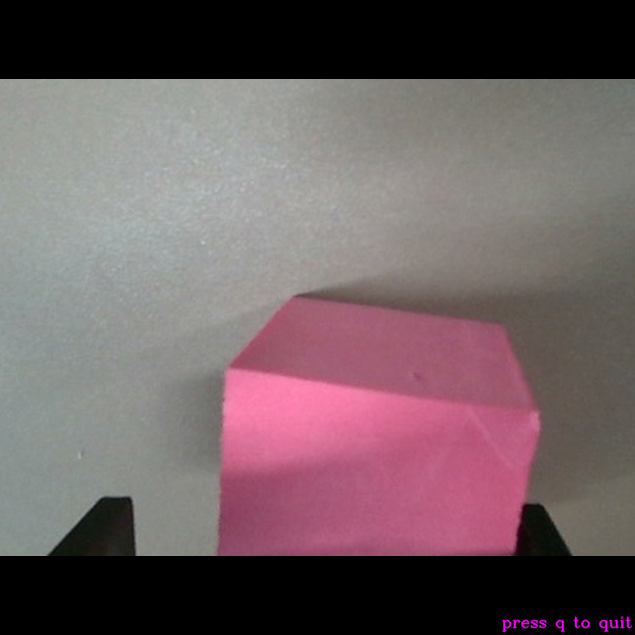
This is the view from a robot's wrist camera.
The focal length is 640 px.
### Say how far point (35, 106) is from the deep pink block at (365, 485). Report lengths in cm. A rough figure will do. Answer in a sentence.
In the real scene, point (35, 106) and the deep pink block at (365, 485) are separated by 14 cm, point to point.

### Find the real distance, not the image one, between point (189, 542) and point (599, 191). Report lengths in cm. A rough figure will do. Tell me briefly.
Straight-line distance, point (189, 542) to point (599, 191): 16 cm.

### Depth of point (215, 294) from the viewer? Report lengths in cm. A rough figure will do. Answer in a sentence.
The estimated depth of point (215, 294) from the camera is 18 cm.

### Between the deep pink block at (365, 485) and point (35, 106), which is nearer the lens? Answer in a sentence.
When point (35, 106) and the deep pink block at (365, 485) are compared by distance to the camera, the closer is the deep pink block at (365, 485).

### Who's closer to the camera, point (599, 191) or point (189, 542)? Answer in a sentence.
Of point (599, 191) and point (189, 542), the camera is closer to point (599, 191).

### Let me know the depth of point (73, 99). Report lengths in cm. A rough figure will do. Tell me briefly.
The depth of point (73, 99) is 18 cm.

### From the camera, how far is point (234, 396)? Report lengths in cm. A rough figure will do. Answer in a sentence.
From where the picture was taken, point (234, 396) is about 13 cm away.

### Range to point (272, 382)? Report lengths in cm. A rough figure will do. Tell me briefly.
From the lens, point (272, 382) is about 12 cm away.

